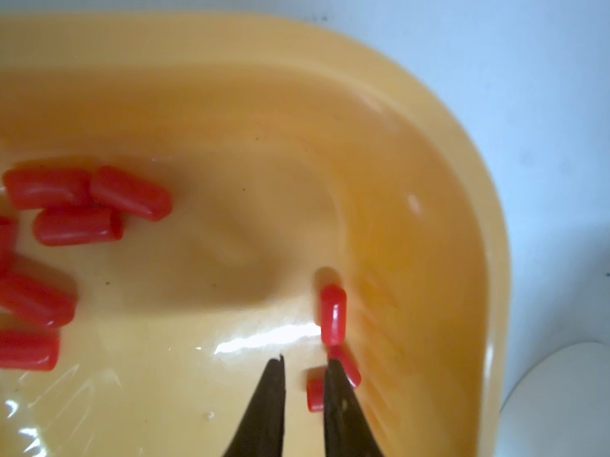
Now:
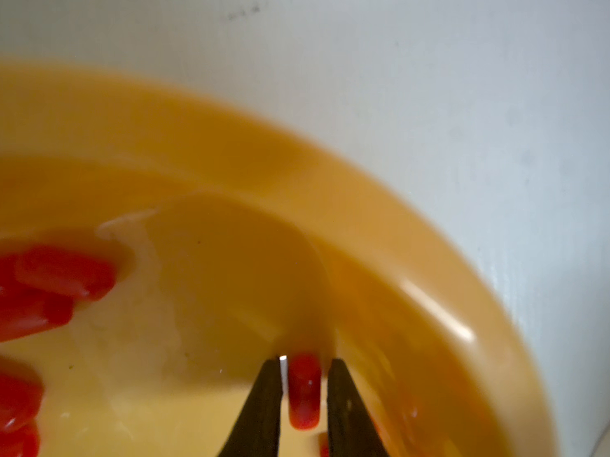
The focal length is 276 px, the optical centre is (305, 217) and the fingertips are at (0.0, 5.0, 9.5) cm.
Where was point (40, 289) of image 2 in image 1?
[107, 202]
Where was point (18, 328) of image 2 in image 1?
[73, 237]
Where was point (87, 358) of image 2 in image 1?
[125, 276]
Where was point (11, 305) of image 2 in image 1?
[71, 214]
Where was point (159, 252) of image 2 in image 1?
[210, 193]
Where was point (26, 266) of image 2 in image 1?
[99, 182]
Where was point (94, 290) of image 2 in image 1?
[156, 212]
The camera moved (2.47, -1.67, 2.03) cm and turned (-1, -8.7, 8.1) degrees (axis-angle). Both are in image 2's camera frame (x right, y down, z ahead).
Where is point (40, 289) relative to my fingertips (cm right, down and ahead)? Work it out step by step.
Same point in image 1: (107, 202)
Lens distortion: small
Without the rotation = (107, 202) rotated by (1, 8.7, -8.1) degrees = (164, 222)
Parallax in x = 164 − 40 = 124 px
Pixels from centre = 164 − 305 = -141 px
Depth = (focal length × move right − pixels from centre × move ahead) / parallax = (276 × 2.47 − (-141) × 2.03) / 124 = (681.72 − (-286.23)) / 124 = 967.95 / 124 = 7.8 cm
Right of the camera = (x − centre x) × depth / focal length = (40 − 305) × 7.8 / 276 = -7.5 cm
Down from the camera = (y − centre y) × depth / focal length = (289 − 217) × 7.8 / 276 = 2.0 cm
From the fingertips = (right, down, depth) − fingertips = (-7.5, 2.0, 7.8) − (0.0, 5.0, 9.5) = (-7.5, -3.0, -1.7) cm
Is that point where the fingertips would close? no
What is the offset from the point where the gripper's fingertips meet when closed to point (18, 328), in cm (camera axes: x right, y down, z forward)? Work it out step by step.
Same point in image 1: (73, 237)
Lens distortion: small
Without the rotation = (73, 237) rotated by (1, 8.7, -8.1) degrees = (141, 257)
Parallax in x = 141 − 18 = 123 px
Pixels from centre = 141 − 305 = -164 px
Depth = (focal length × move right − pixels from centre × move ahead) / parallax = (276 × 2.47 − (-164) × 2.03) / 123 = (681.72 − (-332.92)) / 123 = 1014.64 / 123 = 8.2 cm
Right of the camera ≈ -8.5 cm
Down from the camera ≈ 3.1 cm
From the fingertips = (right, down, depth) − fingertips = (-8.5, 3.1, 8.2) − (0.0, 5.0, 9.5) = (-8.5, -1.9, -1.3) cm
Is that point where the fingertips would close? no
